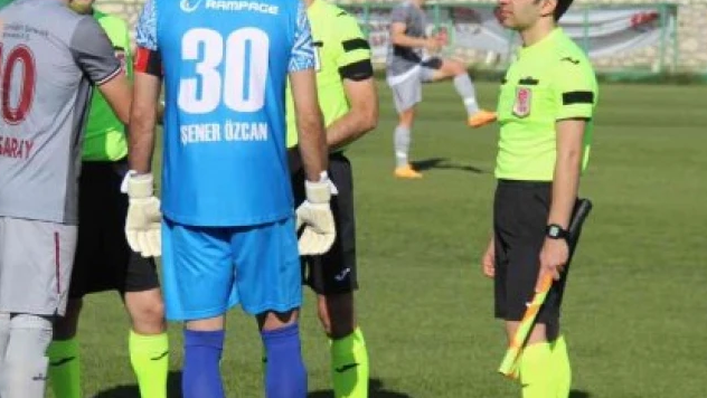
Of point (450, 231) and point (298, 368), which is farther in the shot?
point (450, 231)

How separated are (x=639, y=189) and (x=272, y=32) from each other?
28.0 meters

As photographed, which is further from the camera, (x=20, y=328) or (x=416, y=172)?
(x=416, y=172)

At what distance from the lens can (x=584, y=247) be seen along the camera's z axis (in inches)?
1262

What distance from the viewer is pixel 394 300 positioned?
26343 mm

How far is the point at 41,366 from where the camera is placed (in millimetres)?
15309

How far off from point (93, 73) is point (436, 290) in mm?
12440

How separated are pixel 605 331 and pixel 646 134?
114 feet

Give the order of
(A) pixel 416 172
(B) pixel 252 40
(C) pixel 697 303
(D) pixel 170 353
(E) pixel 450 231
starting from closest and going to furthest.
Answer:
(B) pixel 252 40
(D) pixel 170 353
(C) pixel 697 303
(E) pixel 450 231
(A) pixel 416 172

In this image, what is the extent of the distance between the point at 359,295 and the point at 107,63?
463 inches

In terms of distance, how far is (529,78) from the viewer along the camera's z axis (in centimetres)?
1546

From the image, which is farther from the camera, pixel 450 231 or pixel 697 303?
pixel 450 231

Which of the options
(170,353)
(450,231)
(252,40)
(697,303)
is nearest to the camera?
(252,40)

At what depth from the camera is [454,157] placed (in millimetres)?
50066

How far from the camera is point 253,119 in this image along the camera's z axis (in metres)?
14.2

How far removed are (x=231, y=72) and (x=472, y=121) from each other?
8.40m

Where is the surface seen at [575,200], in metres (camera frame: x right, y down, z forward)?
(0.85, 0.01, 15.47)

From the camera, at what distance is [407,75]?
47.1m

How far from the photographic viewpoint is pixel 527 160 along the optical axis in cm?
1564

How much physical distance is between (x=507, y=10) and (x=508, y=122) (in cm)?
45

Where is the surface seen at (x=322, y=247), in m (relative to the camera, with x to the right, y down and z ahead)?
(-0.11, 0.18, 14.64)

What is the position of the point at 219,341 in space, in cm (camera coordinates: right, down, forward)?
(-48, 52, 1467)

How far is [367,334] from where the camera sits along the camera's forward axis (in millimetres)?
23405
